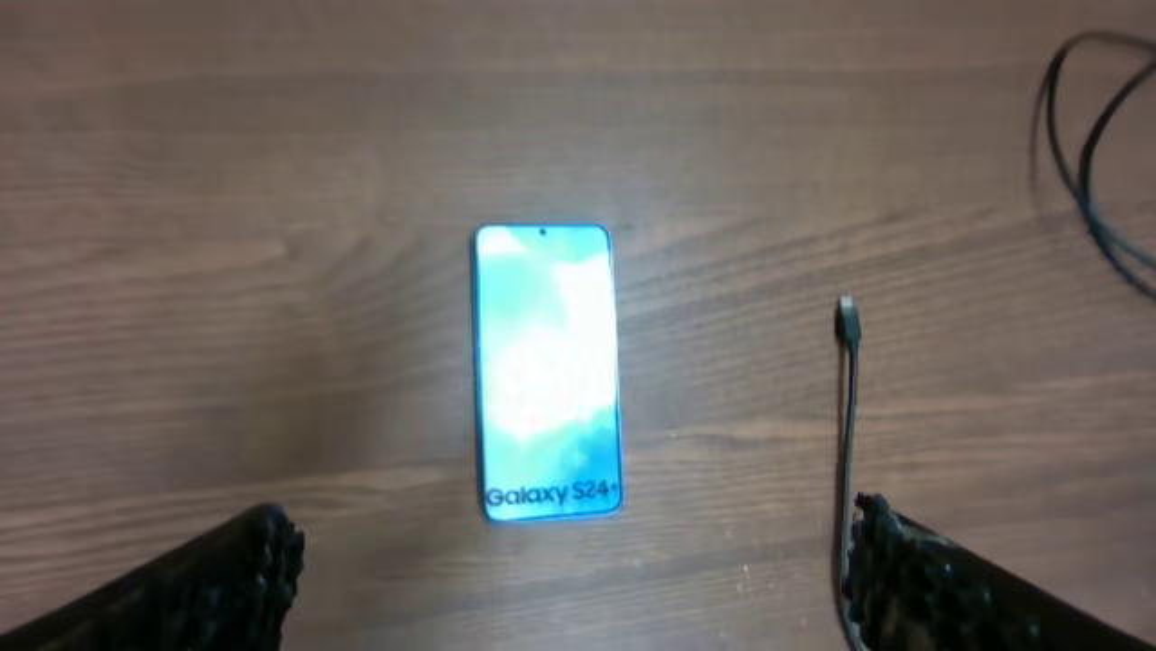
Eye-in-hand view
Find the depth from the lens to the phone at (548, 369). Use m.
It's about 0.316 m away.

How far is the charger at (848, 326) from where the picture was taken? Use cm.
It's 35.4 cm away.

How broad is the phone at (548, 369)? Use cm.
7.7 cm, roughly.

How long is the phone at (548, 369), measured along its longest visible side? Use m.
I make the phone at (548, 369) about 0.158 m.

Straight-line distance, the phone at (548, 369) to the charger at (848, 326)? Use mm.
I get 185 mm.

